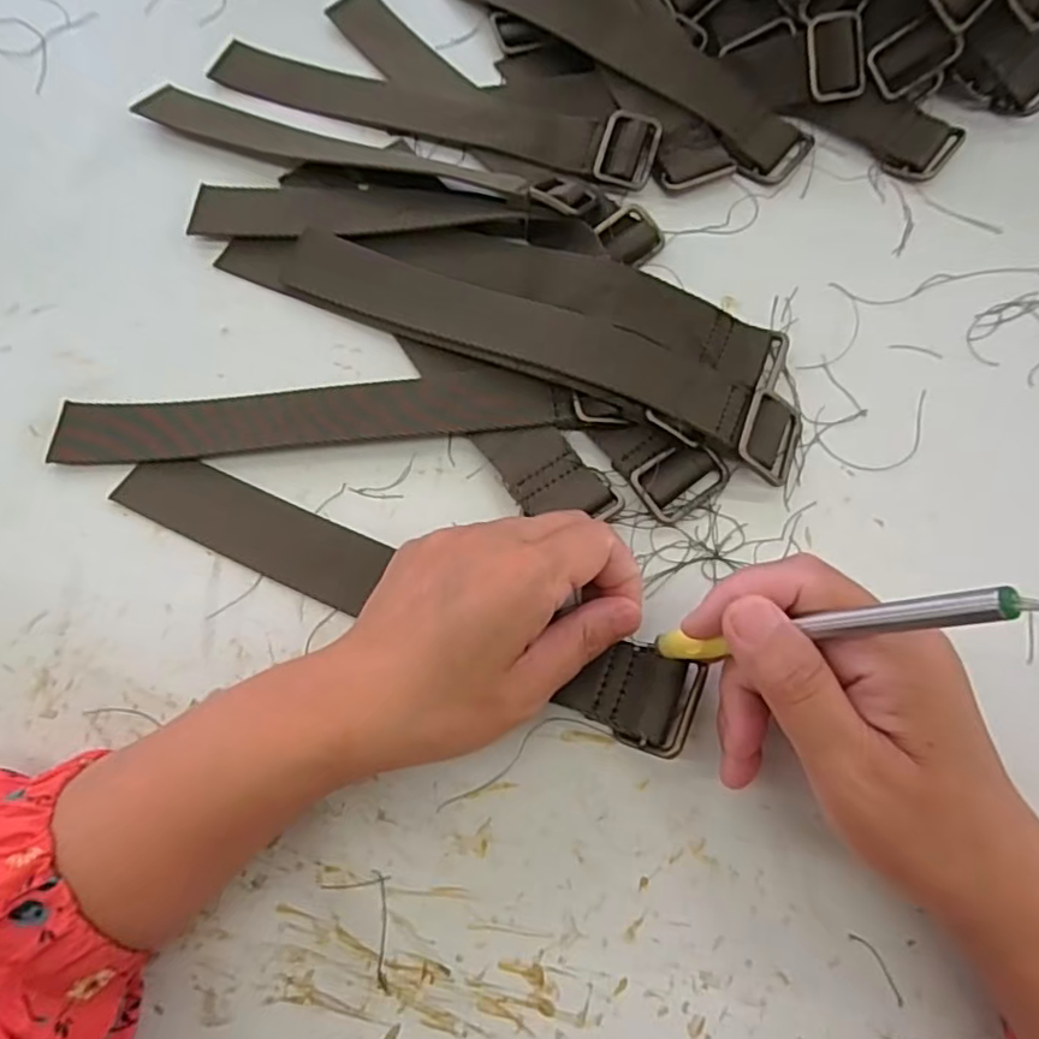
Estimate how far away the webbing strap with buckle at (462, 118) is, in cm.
40.9
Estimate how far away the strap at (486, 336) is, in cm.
34.3
